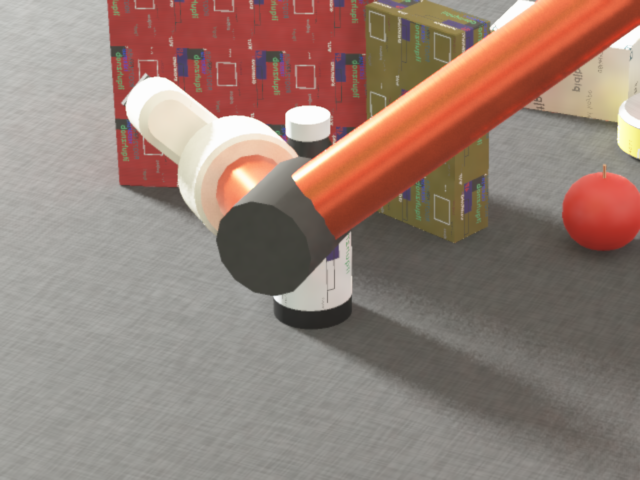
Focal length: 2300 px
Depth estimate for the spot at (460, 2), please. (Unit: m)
2.18
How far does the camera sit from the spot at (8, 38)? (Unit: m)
2.12
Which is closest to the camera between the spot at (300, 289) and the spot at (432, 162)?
spot at (432, 162)
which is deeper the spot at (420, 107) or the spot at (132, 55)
spot at (132, 55)
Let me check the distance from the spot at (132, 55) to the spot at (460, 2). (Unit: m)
0.49
